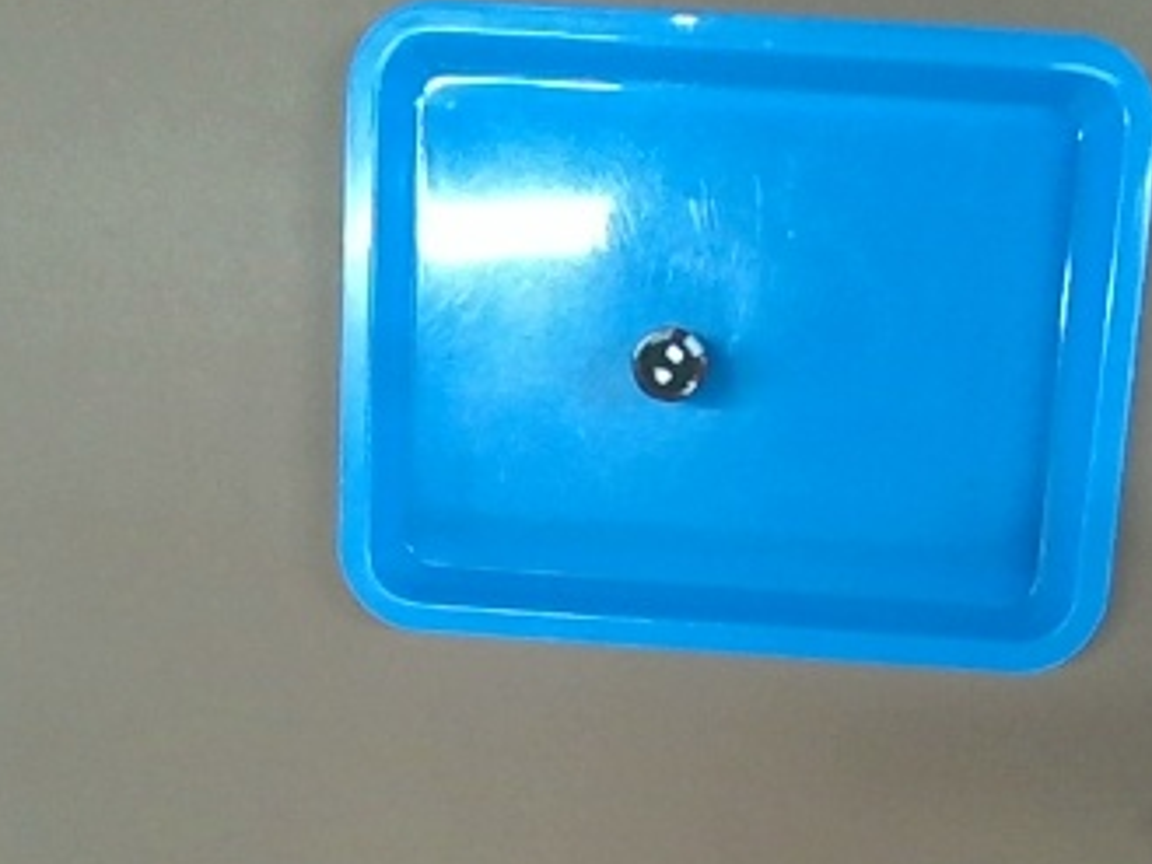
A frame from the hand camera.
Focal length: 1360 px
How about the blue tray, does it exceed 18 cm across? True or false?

true

